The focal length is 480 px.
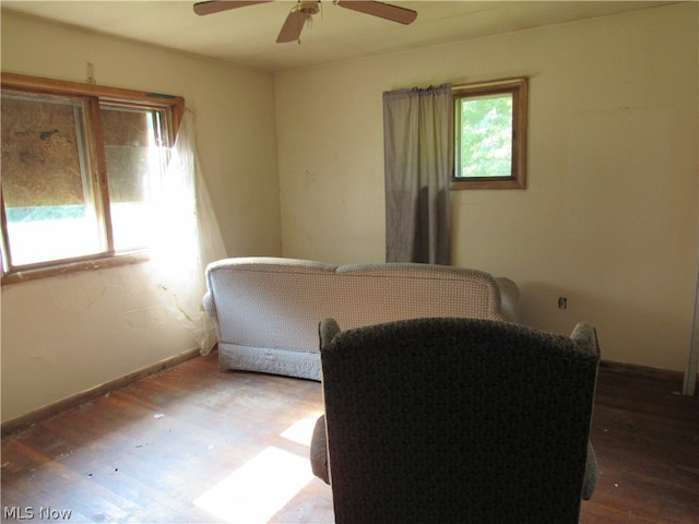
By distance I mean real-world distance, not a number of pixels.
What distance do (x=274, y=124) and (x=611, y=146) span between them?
112 inches

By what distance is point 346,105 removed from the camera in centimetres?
412

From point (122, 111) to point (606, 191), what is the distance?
10.9ft

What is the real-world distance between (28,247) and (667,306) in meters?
3.95

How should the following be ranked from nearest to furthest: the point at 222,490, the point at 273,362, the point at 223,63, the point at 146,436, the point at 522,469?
the point at 522,469
the point at 222,490
the point at 146,436
the point at 273,362
the point at 223,63

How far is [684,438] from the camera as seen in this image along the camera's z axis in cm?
242

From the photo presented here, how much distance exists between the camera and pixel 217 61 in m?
3.85

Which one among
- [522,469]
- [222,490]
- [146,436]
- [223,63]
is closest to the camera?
[522,469]

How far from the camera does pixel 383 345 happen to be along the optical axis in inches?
40.4

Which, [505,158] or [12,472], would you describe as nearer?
[12,472]

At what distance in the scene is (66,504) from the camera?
6.68ft

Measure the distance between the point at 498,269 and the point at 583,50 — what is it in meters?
1.58

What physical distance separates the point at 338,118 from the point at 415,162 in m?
0.91

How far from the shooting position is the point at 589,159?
319 centimetres

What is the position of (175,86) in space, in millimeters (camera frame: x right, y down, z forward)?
(-1290, -1298, 3521)

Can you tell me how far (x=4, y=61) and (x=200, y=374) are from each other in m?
2.19

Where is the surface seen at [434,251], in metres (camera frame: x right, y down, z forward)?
(0.67, -0.08, 3.74)

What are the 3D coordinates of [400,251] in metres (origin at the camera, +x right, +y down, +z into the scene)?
(0.42, -0.09, 3.93)

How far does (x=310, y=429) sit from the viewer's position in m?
2.57

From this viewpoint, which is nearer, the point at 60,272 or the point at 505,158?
the point at 60,272

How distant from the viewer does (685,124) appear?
2.89 metres

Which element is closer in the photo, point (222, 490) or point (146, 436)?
point (222, 490)

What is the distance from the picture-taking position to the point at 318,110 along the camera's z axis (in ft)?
14.0
